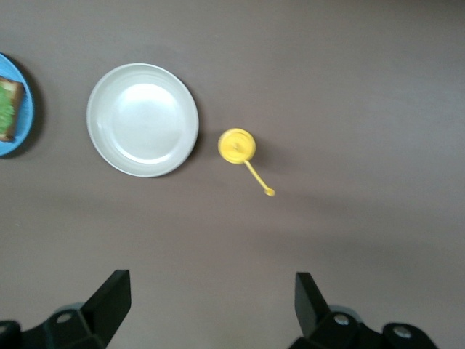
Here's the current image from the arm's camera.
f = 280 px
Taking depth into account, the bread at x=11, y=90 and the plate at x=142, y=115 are 0.235 m apart.
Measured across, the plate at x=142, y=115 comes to 0.200 m.
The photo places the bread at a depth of 0.499 m.
